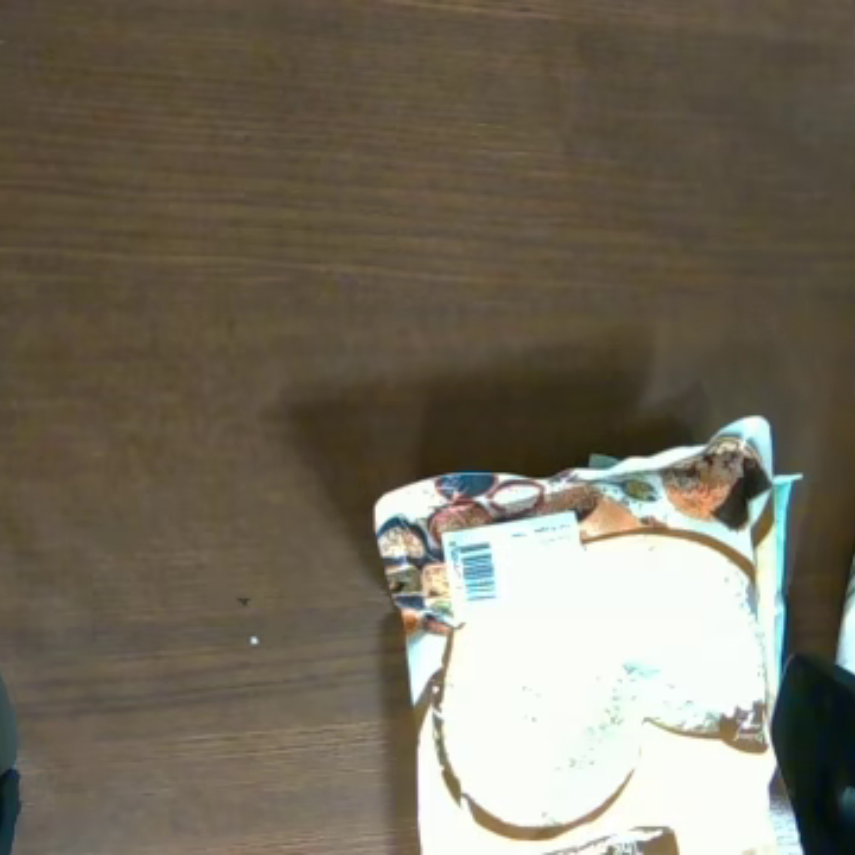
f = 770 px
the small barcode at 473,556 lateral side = Right
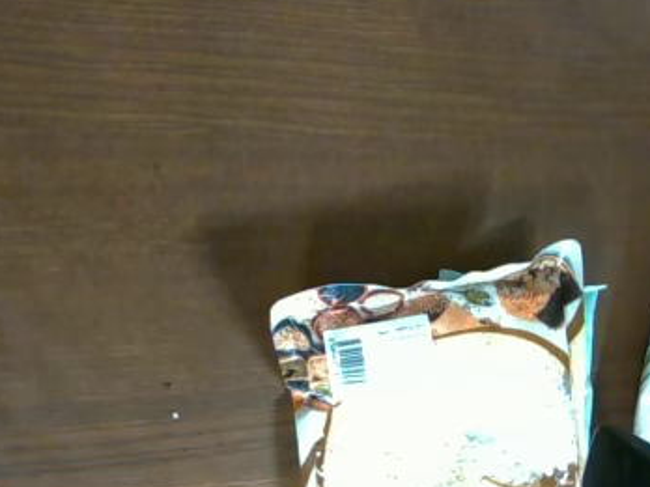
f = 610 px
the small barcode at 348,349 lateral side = Right
